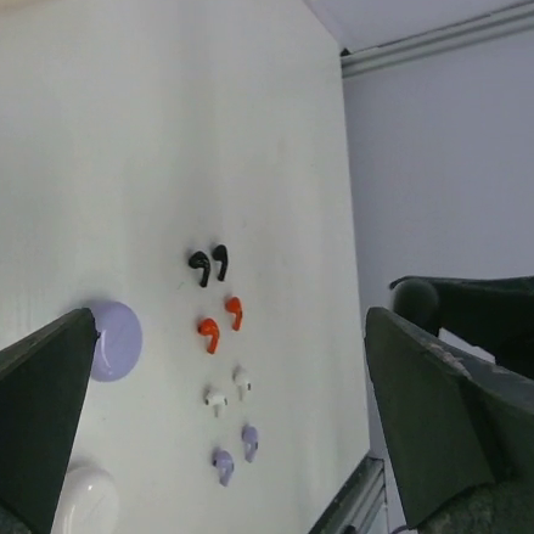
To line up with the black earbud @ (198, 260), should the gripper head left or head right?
left
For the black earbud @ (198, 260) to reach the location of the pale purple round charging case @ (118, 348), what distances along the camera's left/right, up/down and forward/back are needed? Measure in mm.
40 to the left, 51 down, 105 back
